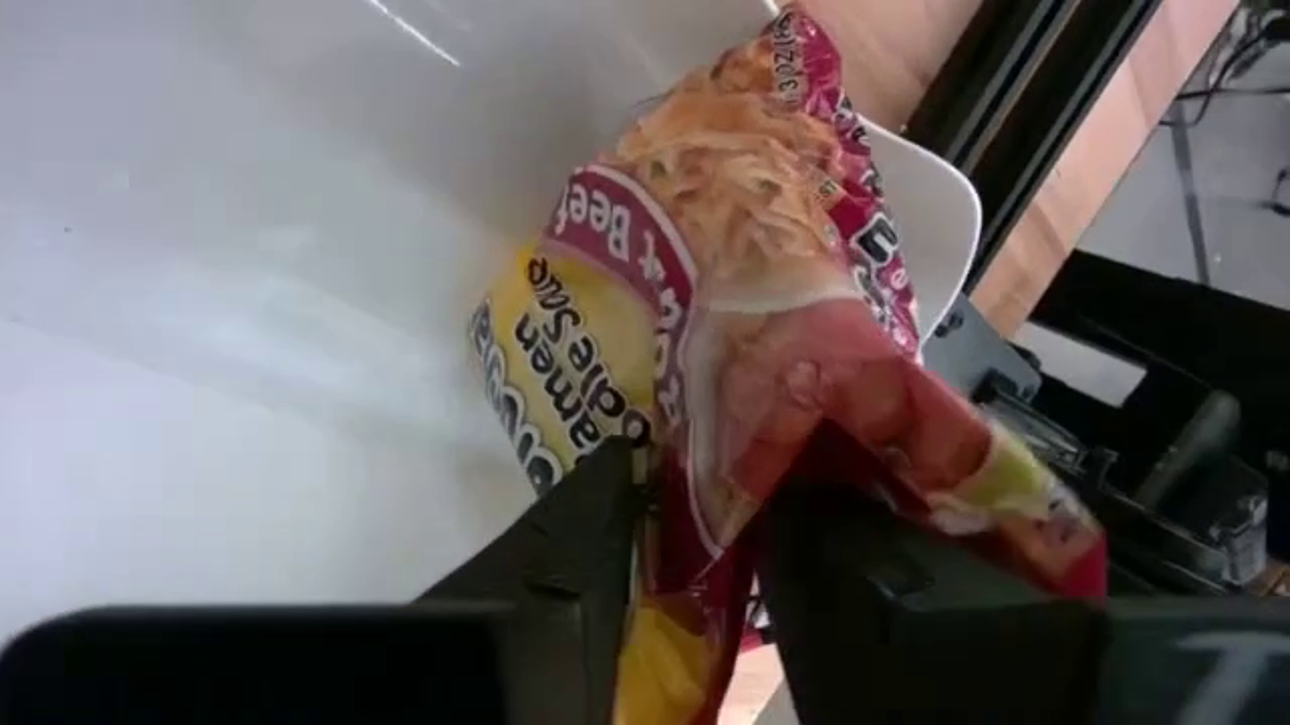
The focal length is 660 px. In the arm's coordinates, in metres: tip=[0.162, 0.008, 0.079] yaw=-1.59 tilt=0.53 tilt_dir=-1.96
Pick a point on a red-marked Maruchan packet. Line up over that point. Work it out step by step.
Red-marked Maruchan packet: at (696, 325)
Spot straight below the gripper: (515, 271)
Error right in the image ≈ -0.003 m
Error up in the image ≈ 0.027 m, after correcting for the viewing angle (in raw pixels, the point is below the landing spot)
Image right, in the arm's axes = (cos(yaw), sin(yaw)) = (cos(-1.59), sin(-1.59)) = (-0.019, -1.000)
Image up, in the arm's axes = (-sin(yaw), cos(yaw)) = (1.000, -0.019)
Move = error right × image right + error up × image up = -0.003 × (-0.019, -1.000) + 0.027 × (1.000, -0.019) = (0.027, 0.002) m
Target = tip + move = (0.162, 0.008) + (0.027, 0.002) = (0.189, 0.010) m
Length of the move = √(0.027² + 0.002²) = 0.027 m
Lined up already (within 0.02 m)? 0.027 ≥ 0.02, so no
